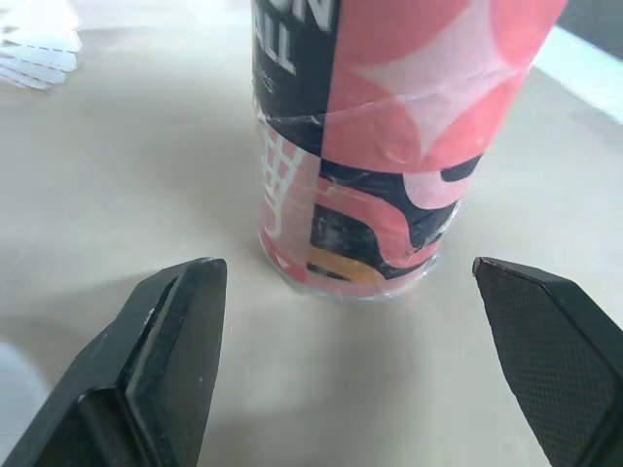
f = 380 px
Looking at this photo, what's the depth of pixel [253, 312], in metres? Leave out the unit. 0.105
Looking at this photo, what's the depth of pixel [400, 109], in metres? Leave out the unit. 0.067
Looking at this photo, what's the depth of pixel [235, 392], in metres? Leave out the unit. 0.089
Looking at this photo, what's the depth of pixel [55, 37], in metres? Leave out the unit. 0.187
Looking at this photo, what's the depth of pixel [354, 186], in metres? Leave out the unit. 0.081
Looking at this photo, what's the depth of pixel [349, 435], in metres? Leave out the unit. 0.087
